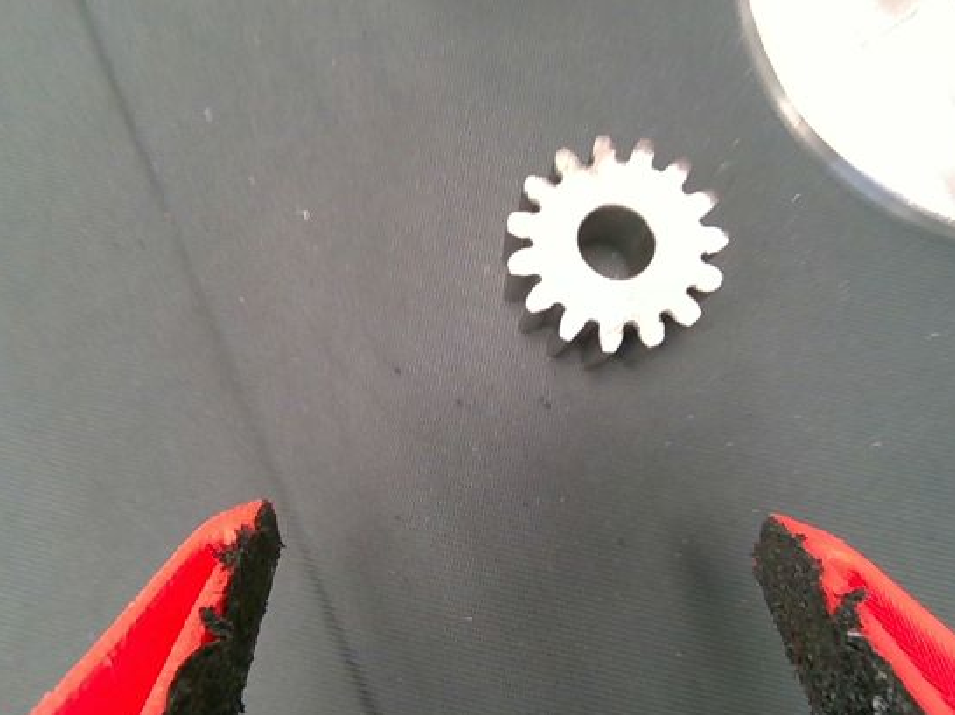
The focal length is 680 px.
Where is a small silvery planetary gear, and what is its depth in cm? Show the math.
Position in the image: (613, 182)
Edge pixels: (558, 181), (686, 325)
Apparent span = √((686 − 558)² + (325 − 181)²) = 193 px
Physical span ≈ 3.8 cm
Depth = focal length × physical span ÷ apparent span = 680 × 3.8 ÷ 193 = 13.4 cm
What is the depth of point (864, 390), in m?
0.151
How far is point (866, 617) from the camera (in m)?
0.073
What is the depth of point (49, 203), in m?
0.161
